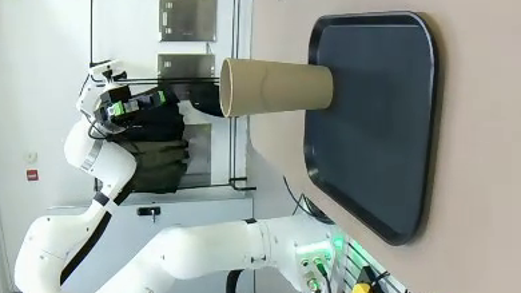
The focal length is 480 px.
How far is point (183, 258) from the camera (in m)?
0.931
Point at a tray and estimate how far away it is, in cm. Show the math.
Pixel: (377, 123)
Edge pixels: (367, 226), (378, 12)
Span in the image = √((378 - 367)² + (226 - 12)²) = 214 px
Real span ≈ 26.5 cm
Depth = focal length · real span / span in the image = 480 · 26.5 / 214 = 59.4 cm
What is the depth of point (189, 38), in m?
4.213
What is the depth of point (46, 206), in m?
4.219
